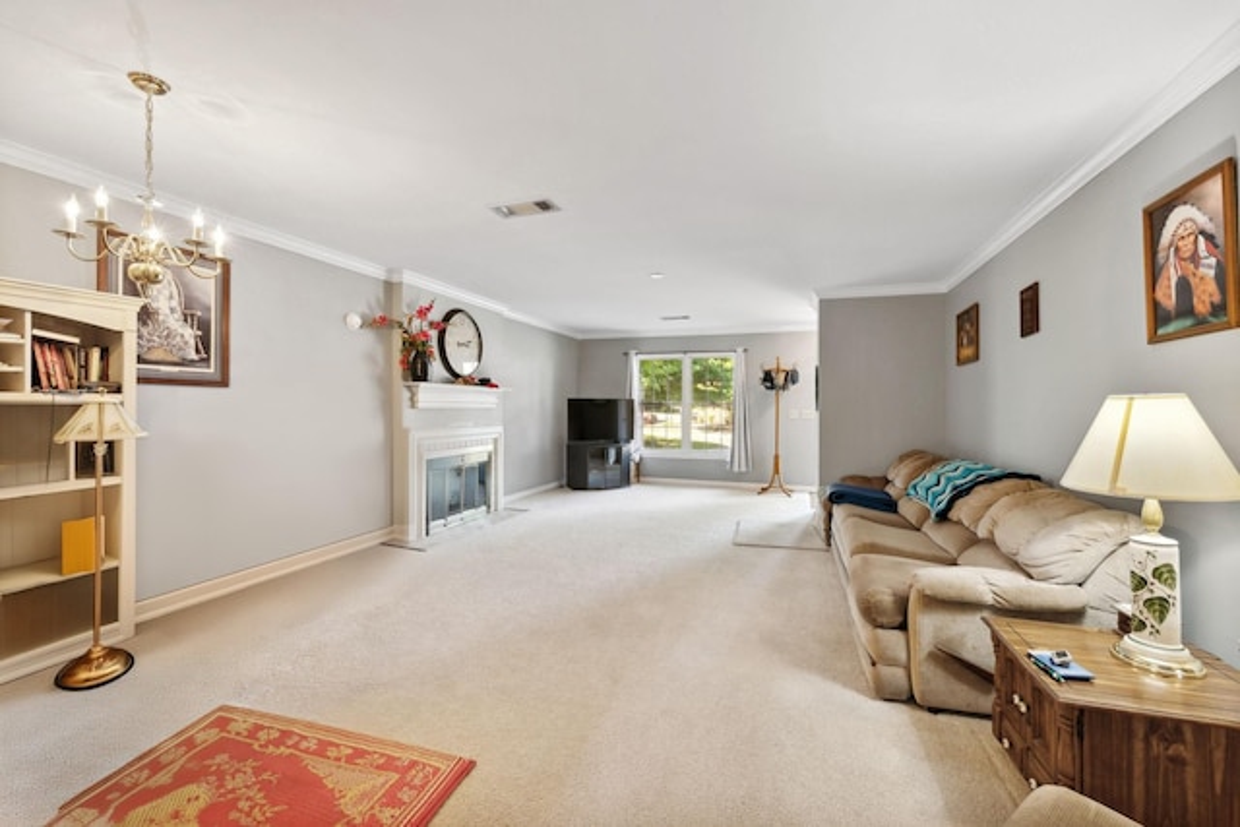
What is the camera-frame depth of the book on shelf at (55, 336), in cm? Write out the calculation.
Edge pixels: (31, 331), (80, 341)
Actual size across the view ~ 24.4 cm
Apparent size = sqrt((80 - 31)**2 + (341 - 331)**2) = 50 px
Focal length ~ 520 px
Depth = focal length * actual size / apparent size = 520 * 24.4 / 50 = 253.8 cm
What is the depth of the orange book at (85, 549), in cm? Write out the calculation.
Edge pixels: (82, 518), (82, 574)
Actual size across the view ~ 27.3 cm
Apparent size = 574 - 518 = 56 px
Depth = focal length * actual size / apparent size = 520 * 27.3 / 56 = 253.5 cm
